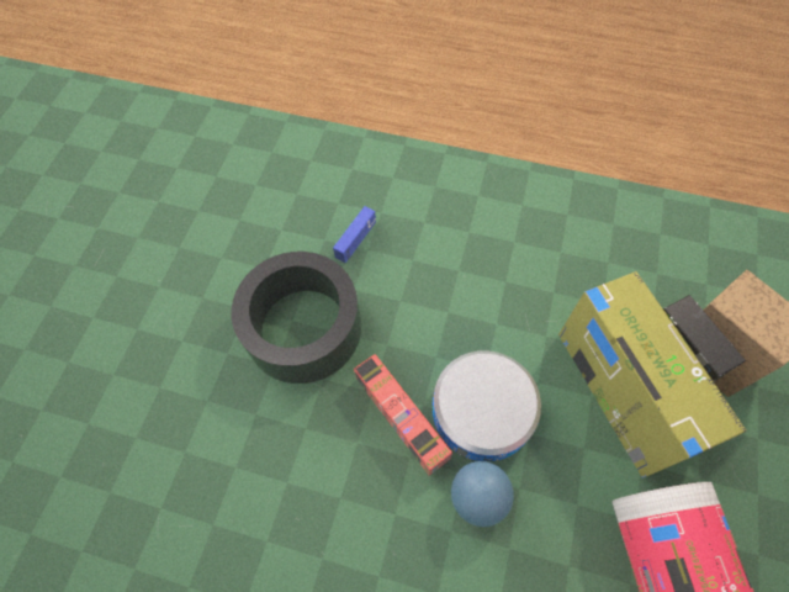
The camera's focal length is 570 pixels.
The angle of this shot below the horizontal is 63 deg.
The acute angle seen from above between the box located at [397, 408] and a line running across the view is 53 deg.
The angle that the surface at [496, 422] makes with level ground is 0 deg.
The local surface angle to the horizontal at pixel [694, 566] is 15 deg.
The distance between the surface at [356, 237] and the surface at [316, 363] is 13.9 centimeters.
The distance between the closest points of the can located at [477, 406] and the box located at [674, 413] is 5.0 centimeters.
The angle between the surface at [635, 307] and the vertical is 90 deg.
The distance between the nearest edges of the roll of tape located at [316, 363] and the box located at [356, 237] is 2.3 centimeters.
